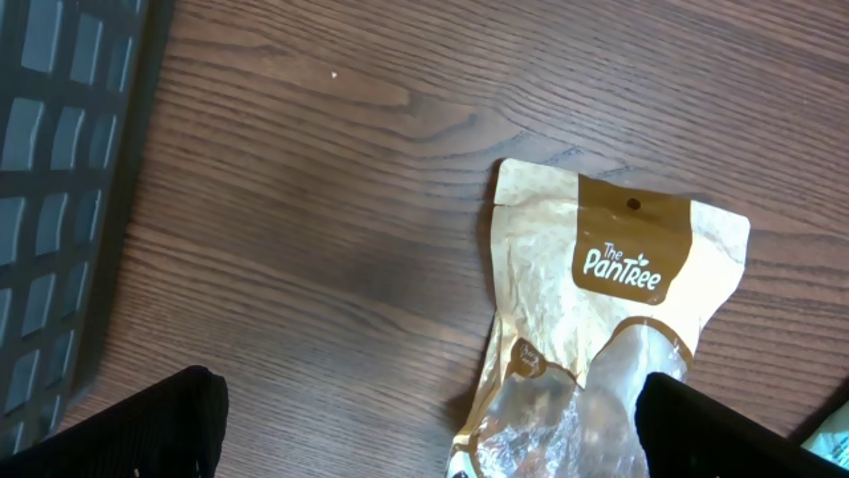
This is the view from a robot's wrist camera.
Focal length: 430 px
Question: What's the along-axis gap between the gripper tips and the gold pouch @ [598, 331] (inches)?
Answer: ~4in

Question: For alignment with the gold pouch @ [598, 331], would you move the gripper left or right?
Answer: right

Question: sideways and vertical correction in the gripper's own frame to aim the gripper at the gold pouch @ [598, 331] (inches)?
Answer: 4in right, then 3in down

